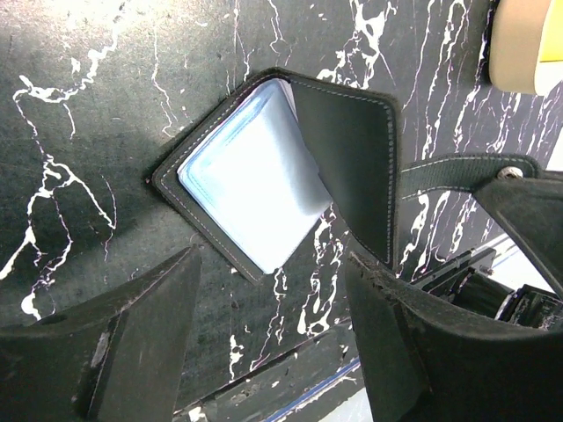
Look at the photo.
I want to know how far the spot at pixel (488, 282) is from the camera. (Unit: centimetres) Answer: Maybe 44.2 cm.
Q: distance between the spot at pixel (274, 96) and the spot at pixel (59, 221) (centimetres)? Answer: The distance is about 11.4 cm.
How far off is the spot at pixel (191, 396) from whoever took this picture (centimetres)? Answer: It's about 23.1 cm away.
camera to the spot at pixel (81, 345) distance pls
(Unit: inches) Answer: I'd say 2.4 in.
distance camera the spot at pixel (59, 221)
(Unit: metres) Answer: That's 0.143 m.
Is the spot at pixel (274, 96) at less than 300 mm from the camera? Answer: Yes.
